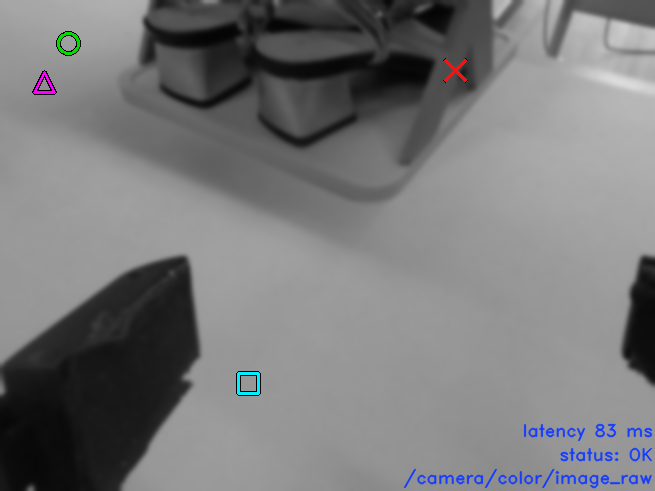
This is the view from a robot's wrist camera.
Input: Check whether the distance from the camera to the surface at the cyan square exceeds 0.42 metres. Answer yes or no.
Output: no
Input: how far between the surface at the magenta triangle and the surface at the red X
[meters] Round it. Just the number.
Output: 0.32
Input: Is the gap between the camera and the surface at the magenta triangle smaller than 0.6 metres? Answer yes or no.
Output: yes
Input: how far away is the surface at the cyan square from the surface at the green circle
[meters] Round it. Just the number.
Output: 0.38
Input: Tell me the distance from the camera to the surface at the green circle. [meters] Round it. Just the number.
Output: 0.42
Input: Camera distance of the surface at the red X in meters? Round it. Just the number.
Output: 0.26
